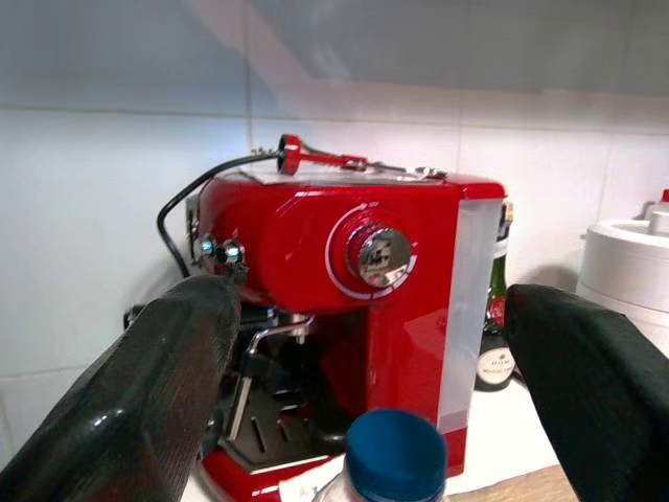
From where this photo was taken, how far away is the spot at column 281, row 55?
Approximately 45.2 cm
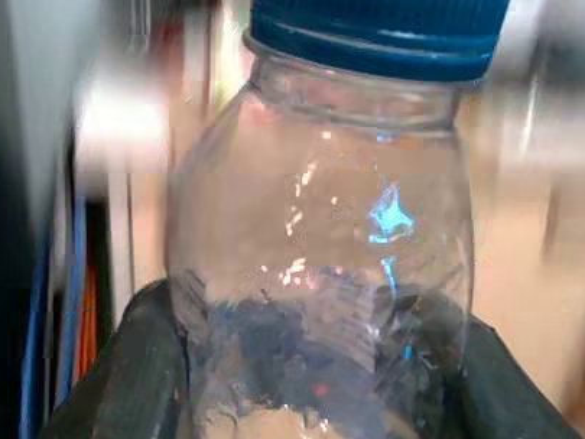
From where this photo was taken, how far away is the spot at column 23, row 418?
Approximately 40.5 cm
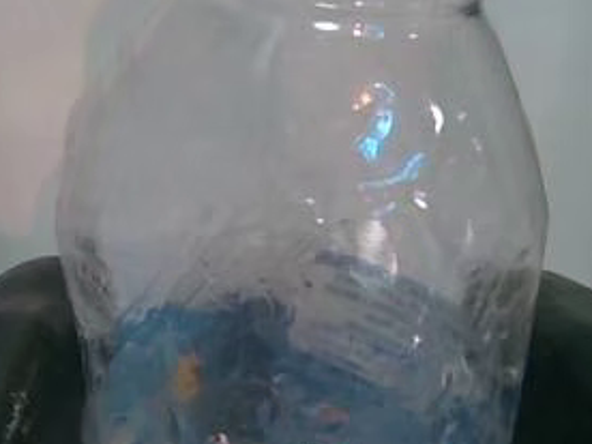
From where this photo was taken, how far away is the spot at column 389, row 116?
Approximately 7.8 cm
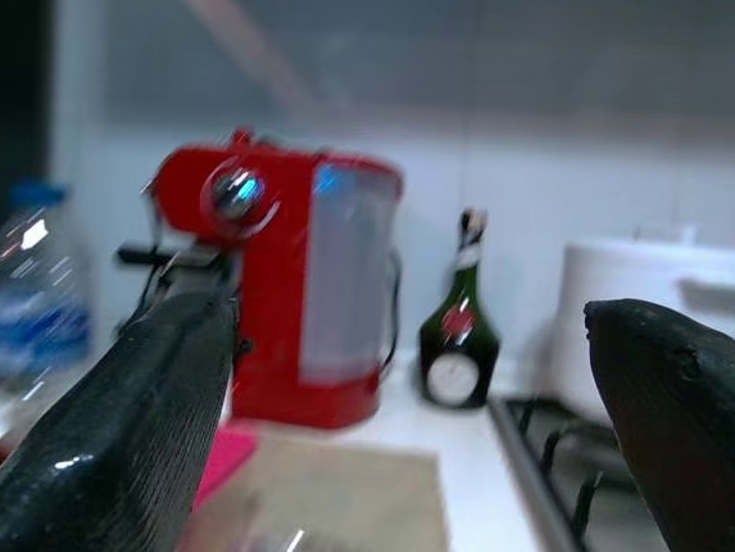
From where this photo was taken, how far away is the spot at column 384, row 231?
Approximately 52.4 cm
